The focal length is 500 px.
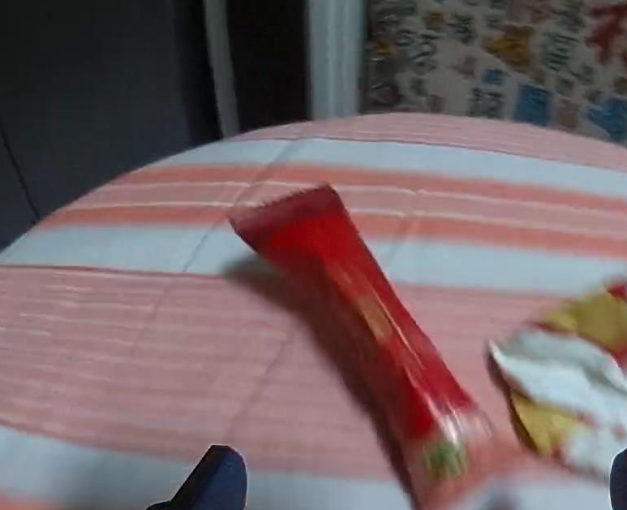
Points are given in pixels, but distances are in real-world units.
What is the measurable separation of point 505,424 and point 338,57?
47.9 centimetres

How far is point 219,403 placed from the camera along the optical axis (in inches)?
6.57

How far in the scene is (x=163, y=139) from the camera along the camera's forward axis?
64.9 centimetres

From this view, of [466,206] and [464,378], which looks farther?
[466,206]

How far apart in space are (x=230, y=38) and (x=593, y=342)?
0.51 metres

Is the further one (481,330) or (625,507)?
(481,330)

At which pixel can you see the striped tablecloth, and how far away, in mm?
[64,347], 188 mm

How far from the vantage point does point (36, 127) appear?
679 millimetres

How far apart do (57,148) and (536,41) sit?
67.2 cm

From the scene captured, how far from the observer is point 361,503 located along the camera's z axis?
13.8 cm

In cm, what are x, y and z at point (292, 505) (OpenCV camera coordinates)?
(-0.9, 7.4, 13.9)

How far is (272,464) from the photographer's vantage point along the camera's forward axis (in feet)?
0.49

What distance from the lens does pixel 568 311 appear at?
0.524ft

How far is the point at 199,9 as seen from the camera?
1.713ft

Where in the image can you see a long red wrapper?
(371, 331)

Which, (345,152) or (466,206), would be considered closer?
(466,206)

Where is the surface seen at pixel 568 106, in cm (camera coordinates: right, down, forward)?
(29.2, -18.5, 53.0)

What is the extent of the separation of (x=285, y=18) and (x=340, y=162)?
32.1 centimetres

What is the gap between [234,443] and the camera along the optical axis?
0.15 m
